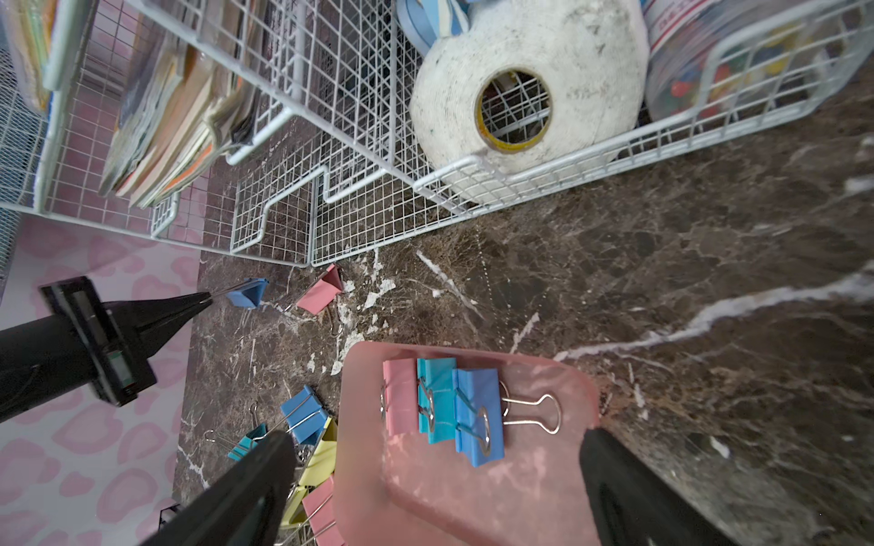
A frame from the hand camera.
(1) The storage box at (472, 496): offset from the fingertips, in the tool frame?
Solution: It's 1.0 inches to the right, 5.2 inches down and 2.4 inches forward.
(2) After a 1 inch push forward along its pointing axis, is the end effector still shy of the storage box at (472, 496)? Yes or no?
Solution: yes
